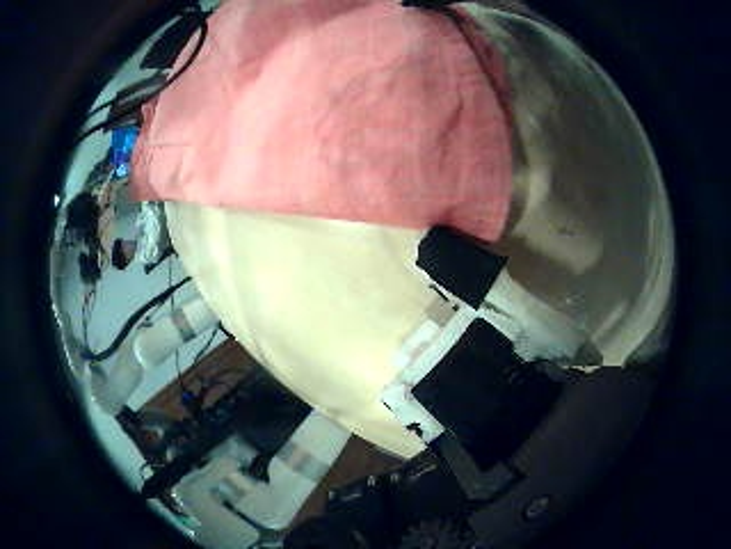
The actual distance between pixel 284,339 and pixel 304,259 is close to twelve centimetres.
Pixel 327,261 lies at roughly nine centimetres from the camera.
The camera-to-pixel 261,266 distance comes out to thirteen centimetres.
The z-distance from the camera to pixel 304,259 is ten centimetres.
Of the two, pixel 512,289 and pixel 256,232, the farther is pixel 256,232.
